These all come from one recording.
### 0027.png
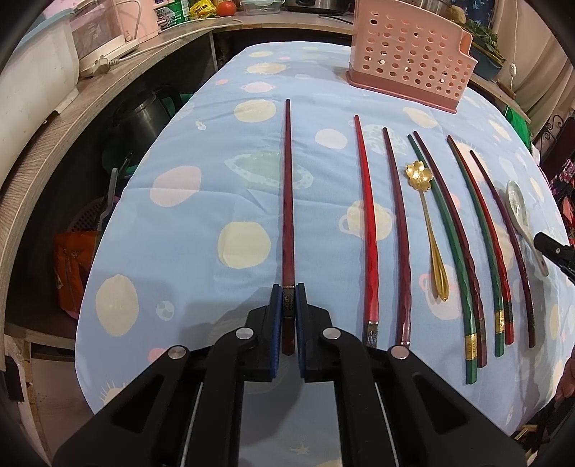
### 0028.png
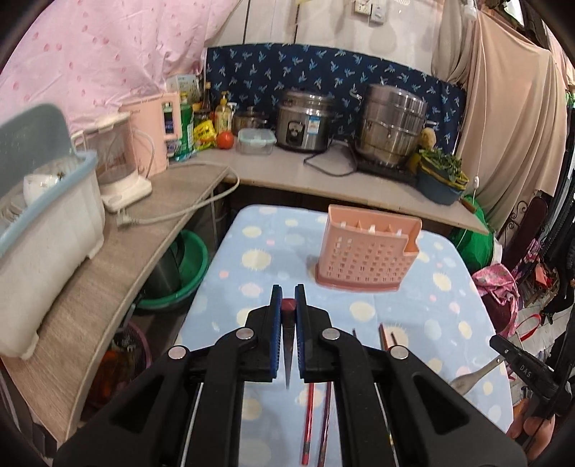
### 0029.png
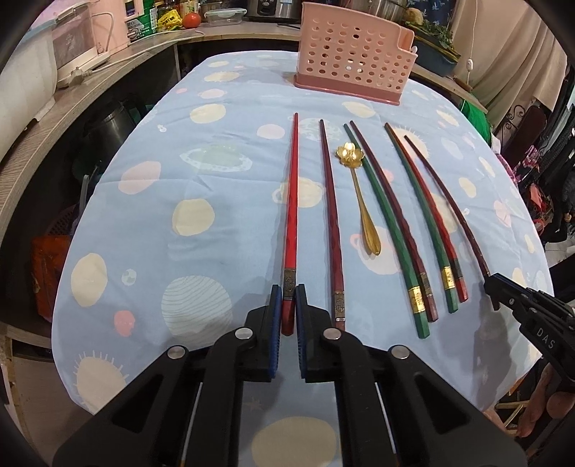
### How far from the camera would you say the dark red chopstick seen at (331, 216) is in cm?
17.0 cm

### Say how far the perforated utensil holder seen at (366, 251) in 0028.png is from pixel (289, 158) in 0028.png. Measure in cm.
58.9 cm

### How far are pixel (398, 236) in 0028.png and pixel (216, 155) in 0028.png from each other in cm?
73.9 cm

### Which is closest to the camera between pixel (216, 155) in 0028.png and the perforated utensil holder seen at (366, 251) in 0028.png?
The perforated utensil holder seen at (366, 251) in 0028.png

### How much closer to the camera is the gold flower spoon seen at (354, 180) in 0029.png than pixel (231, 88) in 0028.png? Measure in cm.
80.9 cm

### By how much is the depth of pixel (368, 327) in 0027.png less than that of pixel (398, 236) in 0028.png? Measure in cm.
21.6 cm

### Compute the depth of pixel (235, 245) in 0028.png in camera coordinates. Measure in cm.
48.9 cm

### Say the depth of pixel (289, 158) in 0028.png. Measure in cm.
83.3 cm

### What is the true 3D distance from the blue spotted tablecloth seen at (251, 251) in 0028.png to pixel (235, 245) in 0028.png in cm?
4.1 cm

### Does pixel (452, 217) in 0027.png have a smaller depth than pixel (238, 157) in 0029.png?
Yes

